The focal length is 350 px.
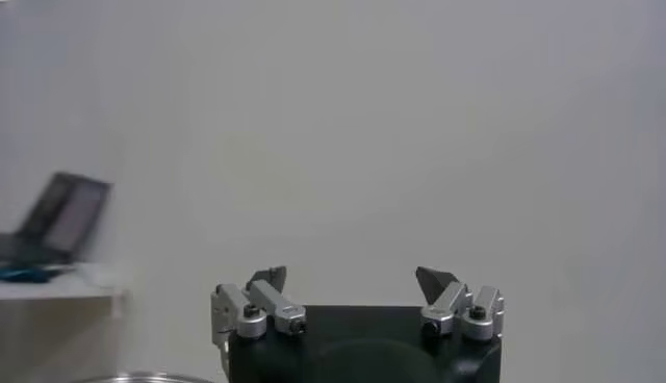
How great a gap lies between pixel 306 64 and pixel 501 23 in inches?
13.61

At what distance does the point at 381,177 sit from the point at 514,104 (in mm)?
228

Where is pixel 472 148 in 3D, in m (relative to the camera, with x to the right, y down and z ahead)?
(0.202, -0.070, 0.510)

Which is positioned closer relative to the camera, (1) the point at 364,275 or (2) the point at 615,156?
(2) the point at 615,156

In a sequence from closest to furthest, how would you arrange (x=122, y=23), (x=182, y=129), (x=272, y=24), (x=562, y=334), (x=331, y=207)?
(x=562, y=334) < (x=331, y=207) < (x=272, y=24) < (x=182, y=129) < (x=122, y=23)

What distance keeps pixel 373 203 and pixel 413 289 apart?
0.158 m

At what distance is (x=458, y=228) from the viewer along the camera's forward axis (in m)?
0.510

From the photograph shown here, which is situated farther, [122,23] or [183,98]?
[122,23]

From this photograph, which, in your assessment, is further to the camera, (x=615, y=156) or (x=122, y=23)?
(x=122, y=23)

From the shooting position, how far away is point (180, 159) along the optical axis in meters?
0.779

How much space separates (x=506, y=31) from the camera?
1.733ft

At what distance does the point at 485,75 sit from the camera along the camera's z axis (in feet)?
1.731

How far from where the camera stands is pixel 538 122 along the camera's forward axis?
0.474 meters

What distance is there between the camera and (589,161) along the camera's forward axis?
1.448 feet

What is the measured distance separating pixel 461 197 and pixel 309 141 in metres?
0.301

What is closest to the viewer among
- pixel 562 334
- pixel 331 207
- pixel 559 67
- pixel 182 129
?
pixel 562 334

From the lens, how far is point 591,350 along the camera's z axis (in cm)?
41.0

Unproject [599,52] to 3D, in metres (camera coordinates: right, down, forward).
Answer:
(0.367, -0.199, 0.477)

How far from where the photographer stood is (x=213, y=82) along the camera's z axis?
76.4 cm

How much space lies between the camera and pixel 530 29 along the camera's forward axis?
51.6cm

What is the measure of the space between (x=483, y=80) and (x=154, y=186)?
72.0cm

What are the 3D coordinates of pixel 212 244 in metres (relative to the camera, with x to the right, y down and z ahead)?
(-0.263, 0.103, 0.731)

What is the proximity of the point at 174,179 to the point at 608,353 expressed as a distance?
816 millimetres
